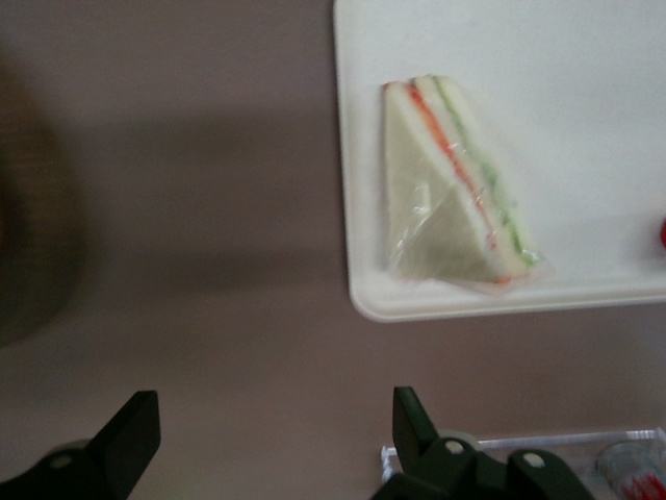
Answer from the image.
Input: What distance separates the sandwich at <450, 193> from the camera, in millimetres? Return JSON.
Output: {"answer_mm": 316}
Input: What distance separates pixel <318, 130> from the camera, in millimetres? Return JSON.
Output: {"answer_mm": 297}
Input: What distance separates pixel <250, 266> from the camera, in millimetres? Return JSON.
Output: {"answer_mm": 341}
Input: What distance separates the cream tray at <583, 63> from the camera, in millimetres? Return JSON.
Output: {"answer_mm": 280}
Input: What distance separates pixel <254, 47> from the camera, in millimetres? Return JSON.
Output: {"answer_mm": 272}
Input: What distance separates pixel <425, 73> from the camera, in millimetres? Return JSON.
Output: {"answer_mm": 280}
Input: pixel <410, 189> or pixel <265, 34> nearer to camera
Return JSON.
Output: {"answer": "pixel <265, 34>"}
Input: Measure the straight-line distance from the cream tray at <583, 63> to the sandwich at <450, 193>. In millimetres, please. Return JSON.
Output: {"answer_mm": 125}
